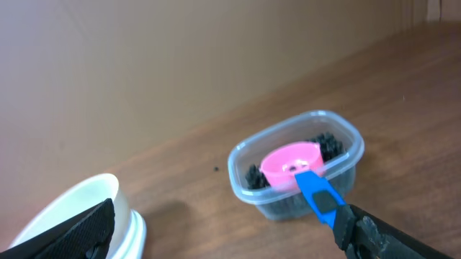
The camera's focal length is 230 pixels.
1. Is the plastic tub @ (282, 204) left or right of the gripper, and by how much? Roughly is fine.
0.06 m right, approximately.
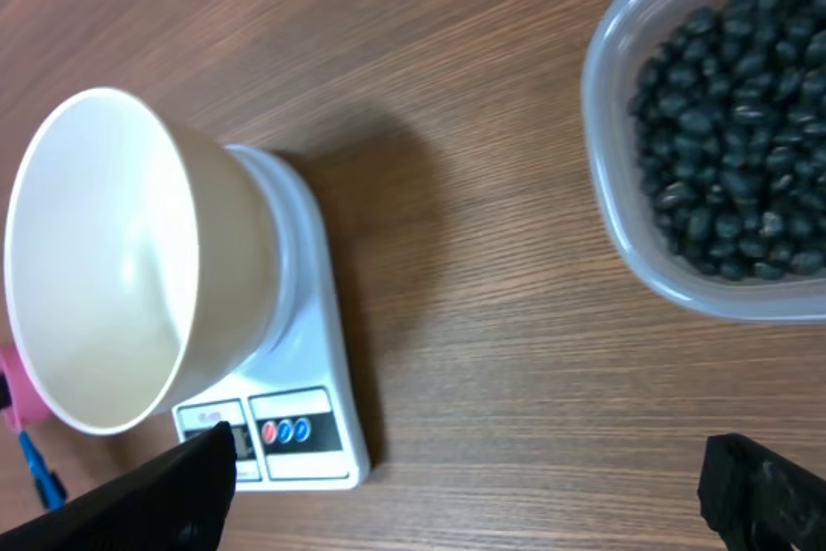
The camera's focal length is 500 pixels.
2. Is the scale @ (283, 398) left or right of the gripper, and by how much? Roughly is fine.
0.12 m left, approximately.
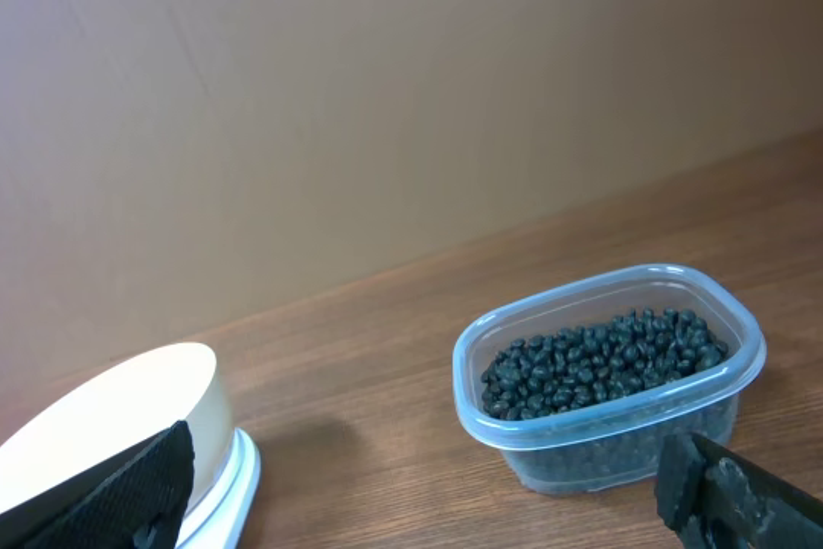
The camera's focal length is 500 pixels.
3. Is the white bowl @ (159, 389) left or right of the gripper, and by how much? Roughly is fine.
0.23 m left, approximately.
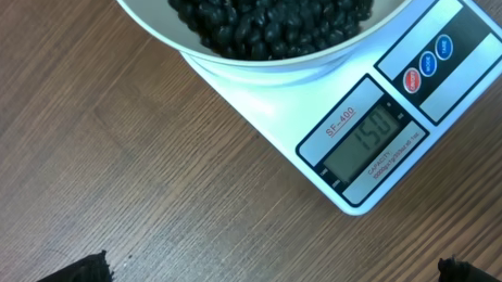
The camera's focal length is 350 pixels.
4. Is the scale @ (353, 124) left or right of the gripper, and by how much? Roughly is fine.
0.04 m right, approximately.
